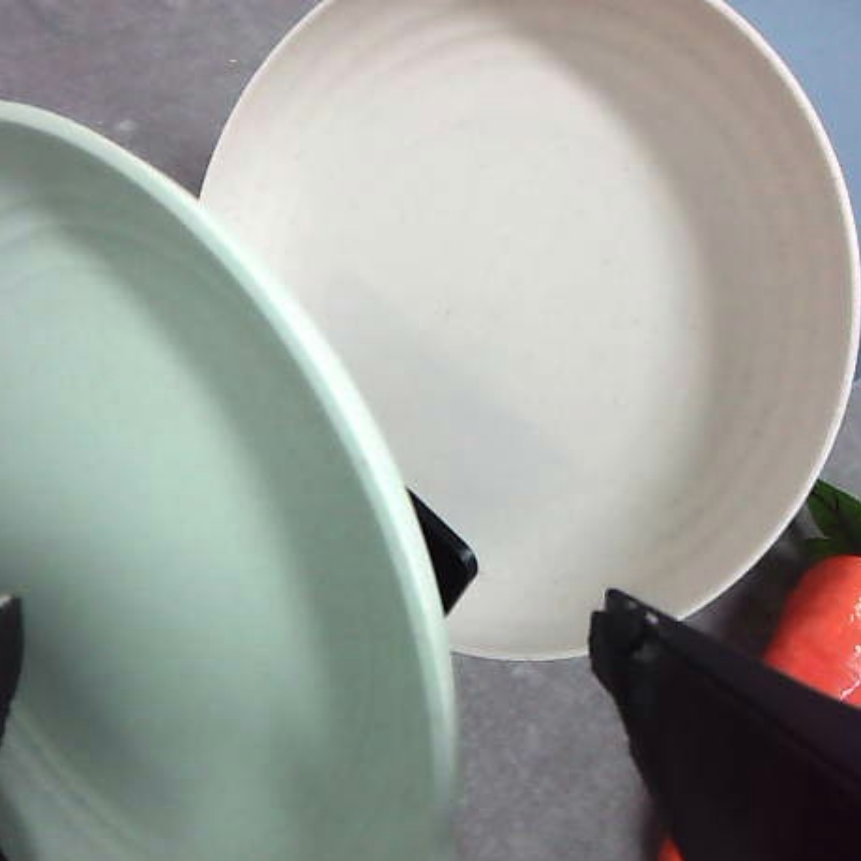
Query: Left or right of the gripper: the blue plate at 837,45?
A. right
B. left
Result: A
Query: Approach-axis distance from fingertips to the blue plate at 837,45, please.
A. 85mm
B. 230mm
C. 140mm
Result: B
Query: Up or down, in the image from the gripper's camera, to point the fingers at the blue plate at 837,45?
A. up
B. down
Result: A
